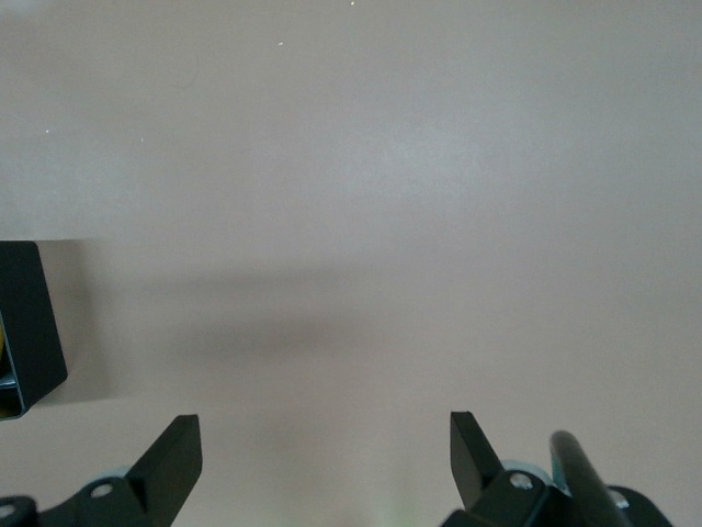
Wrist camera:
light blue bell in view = 0
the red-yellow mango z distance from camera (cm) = Can't see any red-yellow mango
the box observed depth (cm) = 56.3
